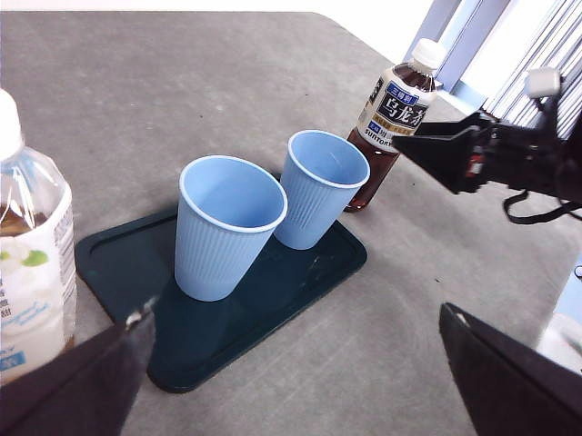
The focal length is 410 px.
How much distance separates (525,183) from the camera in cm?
39.0

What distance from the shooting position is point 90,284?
0.344m

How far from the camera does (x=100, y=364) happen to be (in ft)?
0.310

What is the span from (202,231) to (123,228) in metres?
0.135

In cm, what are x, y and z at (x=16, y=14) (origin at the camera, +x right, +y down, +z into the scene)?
(-40.7, -29.7, 59.5)

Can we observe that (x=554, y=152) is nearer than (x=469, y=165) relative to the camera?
Yes

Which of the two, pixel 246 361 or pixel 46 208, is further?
pixel 246 361

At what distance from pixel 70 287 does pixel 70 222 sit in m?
0.045

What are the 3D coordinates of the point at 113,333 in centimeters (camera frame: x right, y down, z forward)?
(-4.6, 2.9, 10.3)

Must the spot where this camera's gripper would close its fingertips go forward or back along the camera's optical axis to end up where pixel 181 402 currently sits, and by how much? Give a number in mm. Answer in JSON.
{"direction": "forward", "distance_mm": 185}

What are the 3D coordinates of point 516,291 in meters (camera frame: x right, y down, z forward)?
(0.287, 0.095, 0.545)

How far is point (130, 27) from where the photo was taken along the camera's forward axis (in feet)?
2.240

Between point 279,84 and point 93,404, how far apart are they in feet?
2.284

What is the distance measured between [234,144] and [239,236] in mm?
284

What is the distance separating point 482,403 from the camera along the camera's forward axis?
9.8 centimetres

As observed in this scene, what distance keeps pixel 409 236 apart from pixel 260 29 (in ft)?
1.915

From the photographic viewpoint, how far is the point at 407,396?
0.378 metres

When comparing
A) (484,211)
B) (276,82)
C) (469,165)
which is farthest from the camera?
(276,82)

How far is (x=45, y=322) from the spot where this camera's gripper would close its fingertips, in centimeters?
16.0

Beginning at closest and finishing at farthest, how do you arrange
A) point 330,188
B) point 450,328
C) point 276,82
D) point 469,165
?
point 450,328, point 330,188, point 469,165, point 276,82

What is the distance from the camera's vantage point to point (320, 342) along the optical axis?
0.386m

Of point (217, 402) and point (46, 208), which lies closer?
point (46, 208)

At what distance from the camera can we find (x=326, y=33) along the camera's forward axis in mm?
1007

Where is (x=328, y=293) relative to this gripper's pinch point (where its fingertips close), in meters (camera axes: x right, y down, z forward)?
(0.031, 0.049, 0.308)

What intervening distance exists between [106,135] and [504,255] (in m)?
0.551

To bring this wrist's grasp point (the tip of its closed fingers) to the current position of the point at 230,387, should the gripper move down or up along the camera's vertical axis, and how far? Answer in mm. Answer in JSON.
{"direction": "down", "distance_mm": 104}

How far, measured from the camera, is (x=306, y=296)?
1.357ft
